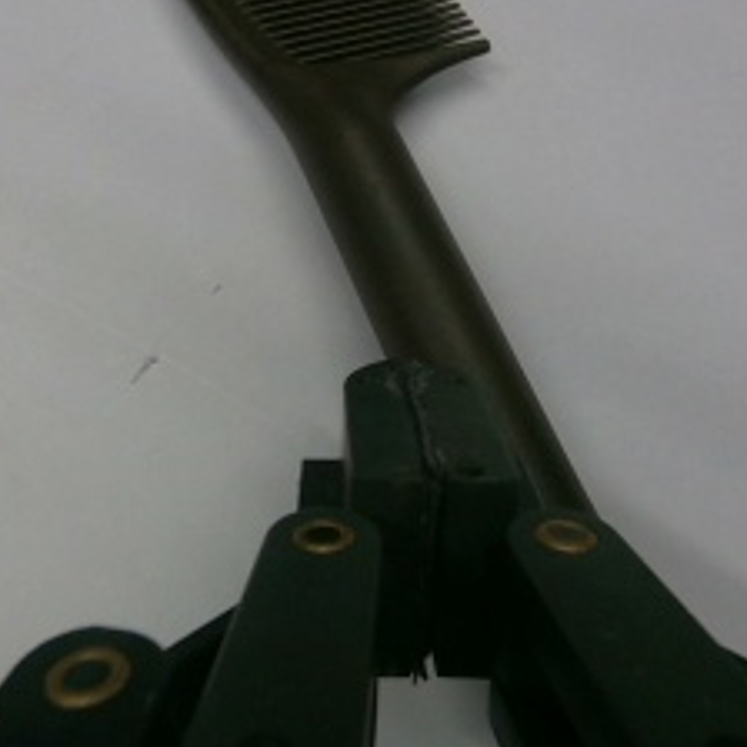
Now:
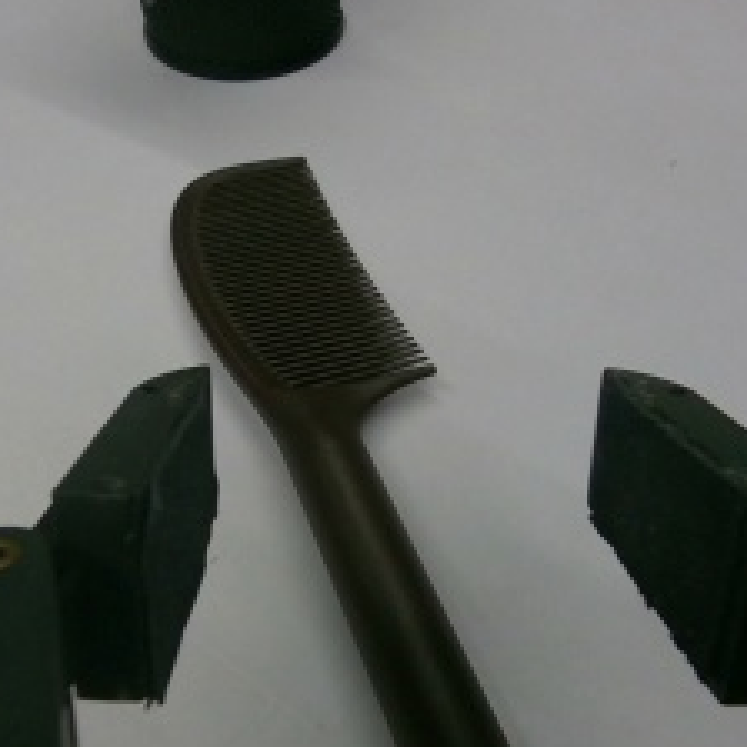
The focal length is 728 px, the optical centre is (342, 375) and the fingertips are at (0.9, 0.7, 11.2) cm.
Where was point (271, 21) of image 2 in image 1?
out of view
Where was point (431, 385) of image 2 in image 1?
[484, 67]
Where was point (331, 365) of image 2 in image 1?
[354, 38]
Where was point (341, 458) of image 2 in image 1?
[370, 150]
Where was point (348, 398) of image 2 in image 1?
[376, 79]
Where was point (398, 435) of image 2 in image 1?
[443, 127]
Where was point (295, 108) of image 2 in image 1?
out of view
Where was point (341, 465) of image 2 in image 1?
[370, 158]
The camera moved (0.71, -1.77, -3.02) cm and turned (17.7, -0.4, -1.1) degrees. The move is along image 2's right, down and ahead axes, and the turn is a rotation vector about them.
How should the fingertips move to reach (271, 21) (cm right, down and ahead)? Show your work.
Same point in image 1: out of view, so can't triangulate
Depth ≈ 26.9 cm
Right of the camera = (x - centre x) × depth / focal length = (271 - 342) × 26.9 / 728 = -2.6 cm
Down from the camera = (y - centre y) × depth / focal length = (21 - 375) × 26.9 / 728 = -13.1 cm
Offset = (right, down, depth) - fingertips = (-2.6, -13.1, 26.9) - (0.9, 0.7, 11.2) = (-3.5, -13.8, 15.7) cm
Between the fingers? no
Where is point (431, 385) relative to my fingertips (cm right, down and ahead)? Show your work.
Same point in image 1: (484, 67)
Lens distortion: small
With the camera's turn undone = (484, 67) rotated by (-17.7, 0.4, 1.1) degrees = (482, 311)
Parallax in y = 311 - 385 = -74 px
Pixels from centre = 311 - 375 = -64 px
Depth = (focal length × move down - pixels from centre × move ahead) / parallax = (728 × (-1.77) - (-64) × (-3.02)) / (-74) = (-1288.56 - 193.28) / (-74) = -1481.84 / (-74) = 20.0 cm
Right of the camera = (x - centre x) × depth / focal length = (431 - 342) × 20.0 / 728 = 2.4 cm
Down from the camera = (y - centre y) × depth / focal length = (385 - 375) × 20.0 / 728 = 0.3 cm
Offset = (right, down, depth) - fingertips = (2.4, 0.3, 20.0) - (0.9, 0.7, 11.2) = (1.5, -0.4, 8.8) cm
Between the fingers? no
